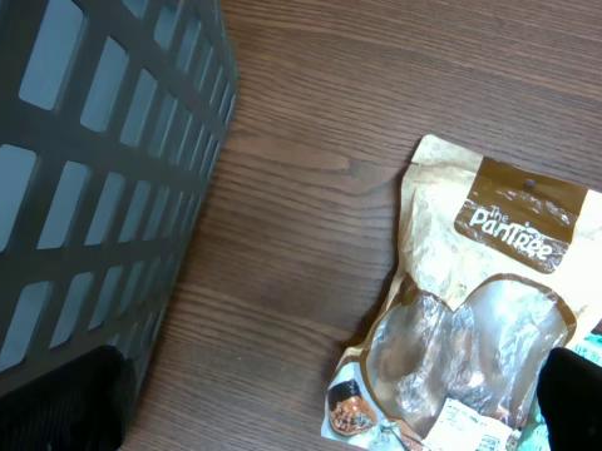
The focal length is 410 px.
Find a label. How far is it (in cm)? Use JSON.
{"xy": [519, 211], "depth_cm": 26.1}
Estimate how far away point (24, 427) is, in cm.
6.4
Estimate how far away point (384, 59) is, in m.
0.303
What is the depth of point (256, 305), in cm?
30.2
